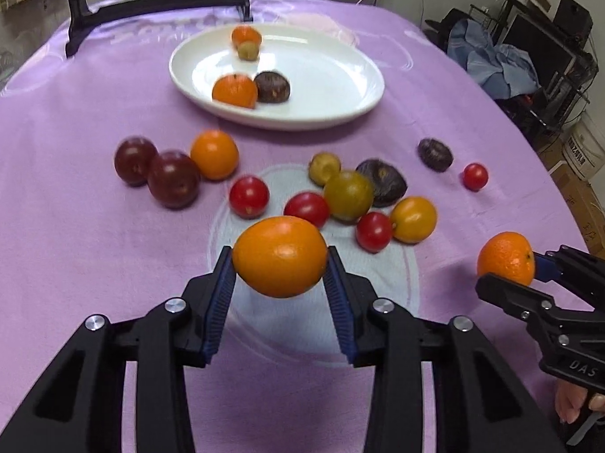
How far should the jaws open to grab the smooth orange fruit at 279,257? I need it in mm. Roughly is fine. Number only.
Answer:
37
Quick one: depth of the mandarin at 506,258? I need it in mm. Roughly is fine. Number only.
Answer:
114
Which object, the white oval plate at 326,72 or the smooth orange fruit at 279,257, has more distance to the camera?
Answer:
white oval plate
